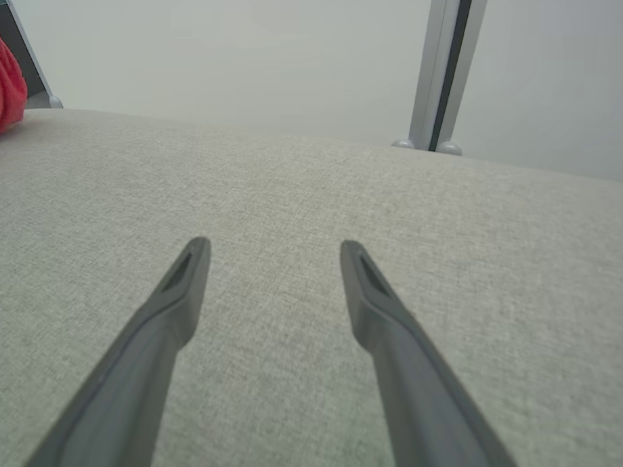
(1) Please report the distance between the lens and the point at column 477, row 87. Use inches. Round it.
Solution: 19 in
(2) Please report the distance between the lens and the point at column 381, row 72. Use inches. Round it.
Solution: 20 in
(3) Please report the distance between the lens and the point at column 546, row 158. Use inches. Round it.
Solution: 20 in
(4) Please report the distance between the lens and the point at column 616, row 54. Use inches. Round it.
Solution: 16 in
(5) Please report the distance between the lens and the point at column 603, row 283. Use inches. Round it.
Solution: 6 in
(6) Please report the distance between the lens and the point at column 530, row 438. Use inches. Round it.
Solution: 4 in
